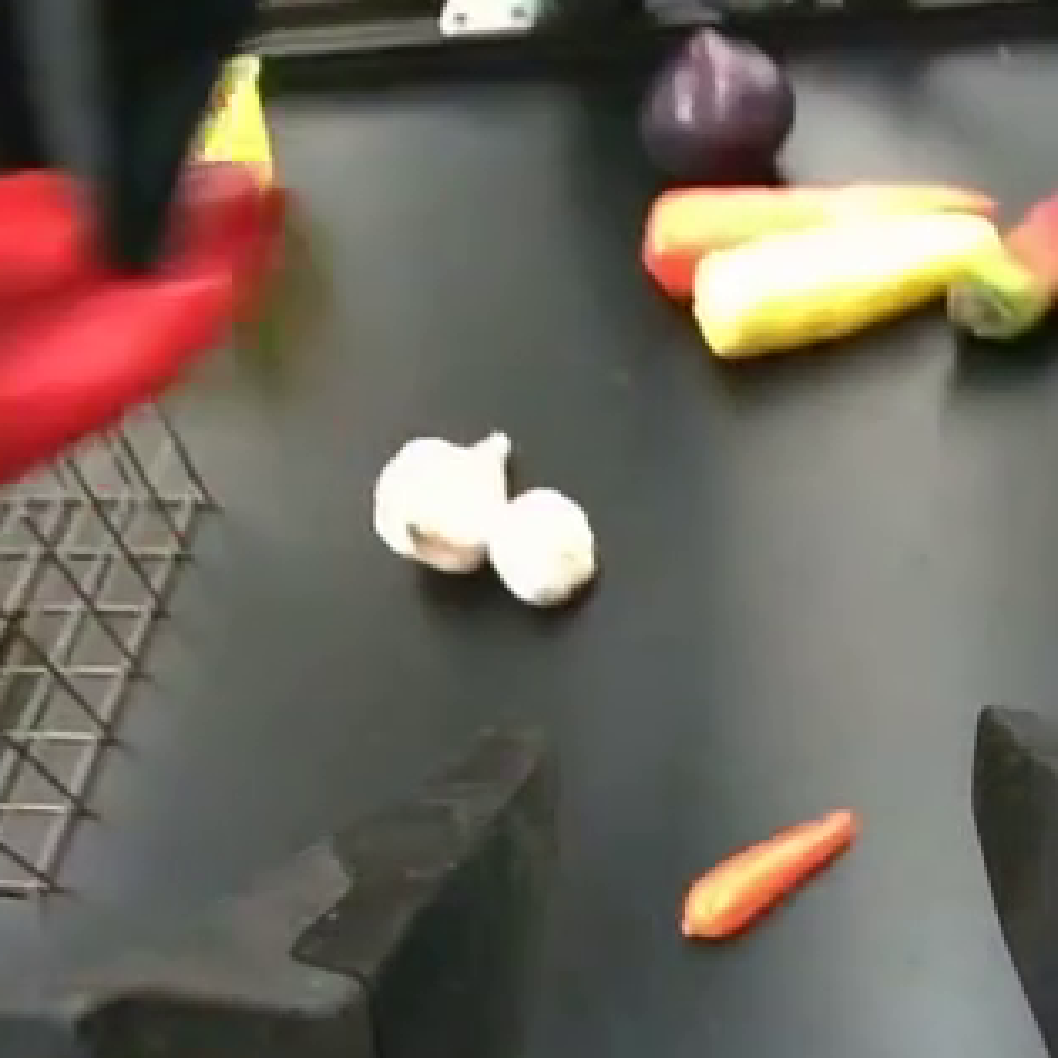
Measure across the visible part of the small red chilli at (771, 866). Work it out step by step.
Real size ≈ 5.9 cm
Opposite edges: (681, 934), (848, 809)
Size in the image = √((848 - 681)² + (934 - 809)²) = 209 px
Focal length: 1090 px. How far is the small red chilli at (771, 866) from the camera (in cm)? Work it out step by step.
Depth = focal length · real size / size in the image = 1090 · 5.9 / 209 = 30.8 cm
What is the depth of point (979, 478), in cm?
38.1
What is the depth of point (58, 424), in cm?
14.6
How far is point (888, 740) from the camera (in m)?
0.33
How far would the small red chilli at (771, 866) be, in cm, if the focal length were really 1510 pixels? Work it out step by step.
Depth = focal length · real size / size in the image = 1510 · 5.9 / 209 = 42.6 cm
